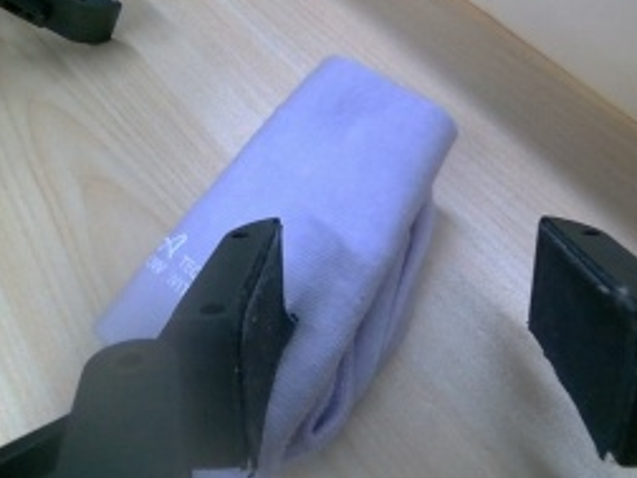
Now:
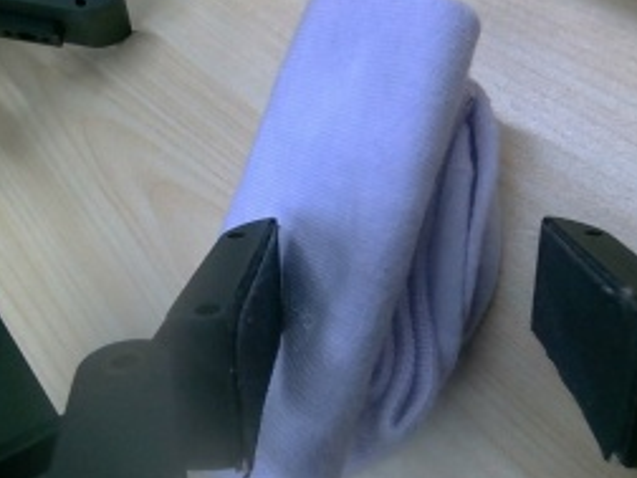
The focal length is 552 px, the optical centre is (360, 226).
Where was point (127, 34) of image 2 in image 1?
[106, 39]
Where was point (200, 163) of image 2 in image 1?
[148, 172]
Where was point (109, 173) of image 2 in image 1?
[45, 156]
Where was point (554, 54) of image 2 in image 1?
[480, 169]
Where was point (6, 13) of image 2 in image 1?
out of view
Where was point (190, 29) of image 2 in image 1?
[171, 56]
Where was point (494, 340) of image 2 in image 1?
[387, 383]
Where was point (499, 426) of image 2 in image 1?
[377, 458]
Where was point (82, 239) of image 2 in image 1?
out of view
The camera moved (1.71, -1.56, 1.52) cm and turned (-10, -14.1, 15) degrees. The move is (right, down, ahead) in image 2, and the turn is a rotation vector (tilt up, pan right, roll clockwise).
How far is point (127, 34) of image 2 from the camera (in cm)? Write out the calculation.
Same point in image 1: (106, 39)
Lens distortion: small
Corrected for the turn = (106, 39) rotated by (10, 14.1, -15) degrees = (195, 3)
Shift in x = 195 − 127 = 68 px
Pixels from centre = 195 − 360 = -165 px
Depth = (focal length × move right − pixels from centre × move ahead) / shift = (552 × 1.71 − (-165) × 1.52) / 68 = (943.92 − (-250.8)) / 68 = 1194.72 / 68 = 17.6 cm
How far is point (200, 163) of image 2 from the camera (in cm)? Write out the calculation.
Same point in image 1: (148, 172)
Lens distortion: small
Corrected for the turn = (148, 172) rotated by (10, 14.1, -15) degrees = (270, 117)
Shift in x = 270 − 200 = 70 px
Pixels from centre = 270 − 360 = -90 px
Depth = (focal length × move right − pixels from centre × move ahead) / shift = (552 × 1.71 − (-90) × 1.52) / 70 = (943.92 − (-136.8)) / 70 = 1080.72 / 70 = 15.4 cm
